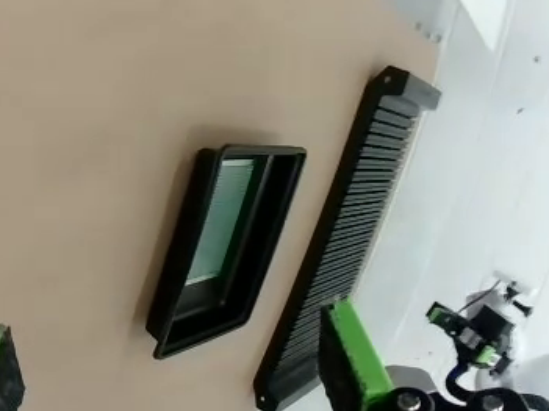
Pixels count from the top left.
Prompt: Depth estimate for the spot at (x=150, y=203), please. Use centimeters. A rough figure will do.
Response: 40 cm

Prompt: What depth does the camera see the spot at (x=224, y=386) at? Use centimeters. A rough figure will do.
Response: 66 cm

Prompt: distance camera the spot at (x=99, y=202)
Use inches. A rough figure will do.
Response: 14 in

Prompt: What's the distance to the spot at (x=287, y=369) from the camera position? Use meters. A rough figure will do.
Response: 0.76 m

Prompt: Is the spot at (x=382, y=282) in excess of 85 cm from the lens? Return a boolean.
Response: true

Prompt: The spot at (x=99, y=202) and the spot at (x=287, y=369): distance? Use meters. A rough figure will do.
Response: 0.48 m

